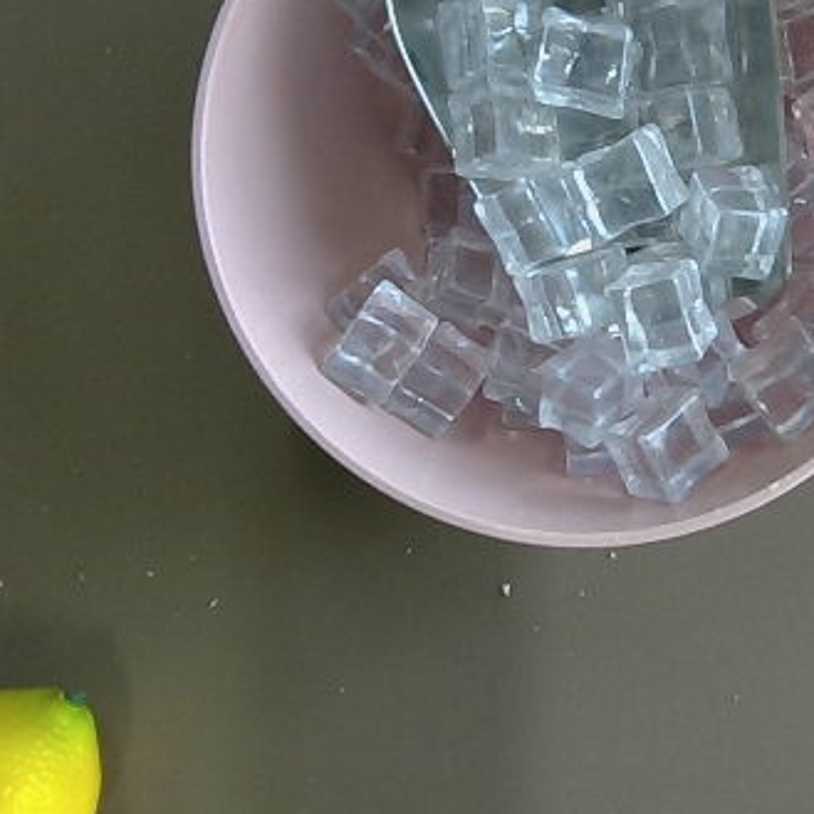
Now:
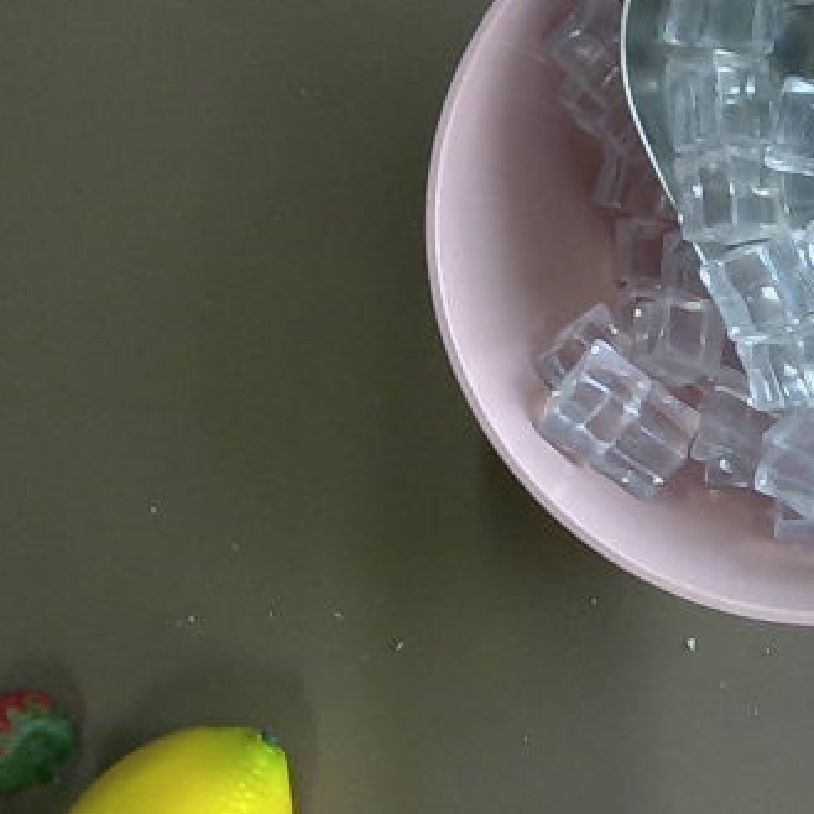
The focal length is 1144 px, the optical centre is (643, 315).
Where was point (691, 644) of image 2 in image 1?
[506, 590]
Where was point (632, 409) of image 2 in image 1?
[416, 348]
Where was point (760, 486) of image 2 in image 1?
[545, 419]
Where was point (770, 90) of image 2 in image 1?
[538, 26]
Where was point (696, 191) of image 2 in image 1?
[469, 127]
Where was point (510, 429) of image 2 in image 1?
[289, 370]
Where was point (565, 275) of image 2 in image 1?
[363, 223]
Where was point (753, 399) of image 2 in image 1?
[531, 332]
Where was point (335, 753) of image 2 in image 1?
[149, 713]
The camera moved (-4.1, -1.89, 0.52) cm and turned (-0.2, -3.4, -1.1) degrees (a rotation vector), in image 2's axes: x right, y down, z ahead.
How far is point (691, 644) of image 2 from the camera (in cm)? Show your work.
In image 1: (506, 590)
Lens distortion: small
With the camera's turn undone = (506, 590) rotated by (0.2, 3.4, 1.1) degrees = (569, 582)
Disparity in x = 569 - 691 = -122 px
Pixels from centre = 569 - 643 = -74 px
Depth = (focal length * move right - pixels from centre * move ahead) / disparity = (1144 * (-4.1) - (-74) * 0.52) / (-122) = (-4690.4 - (-38.48)) / (-122) = -4651.92 / (-122) = 38.1 cm
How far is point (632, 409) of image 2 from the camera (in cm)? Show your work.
In image 1: (416, 348)
Lens distortion: small
With the camera's turn undone = (416, 348) rotated by (0.2, 3.4, 1.1) degrees = (485, 340)
Disparity in x = 485 - 632 = -147 px
Pixels from centre = 485 - 643 = -158 px
Depth = (focal length * move right - pixels from centre * move ahead) / disparity = (1144 * (-4.1) - (-158) * 0.52) / (-147) = (-4690.4 - (-82.16)) / (-147) = -4608.24 / (-147) = 31.3 cm
